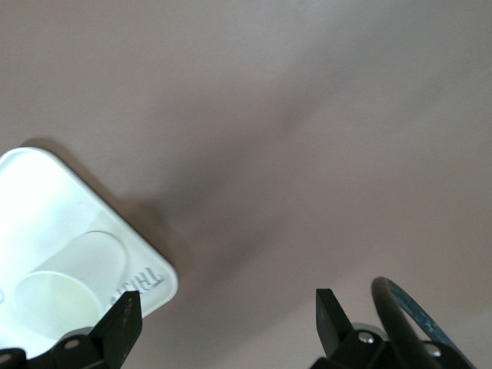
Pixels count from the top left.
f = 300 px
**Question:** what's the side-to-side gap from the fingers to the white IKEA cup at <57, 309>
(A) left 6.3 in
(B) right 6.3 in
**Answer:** (A)

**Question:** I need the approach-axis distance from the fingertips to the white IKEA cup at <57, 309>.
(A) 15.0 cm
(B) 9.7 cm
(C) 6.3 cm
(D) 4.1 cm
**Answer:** (B)

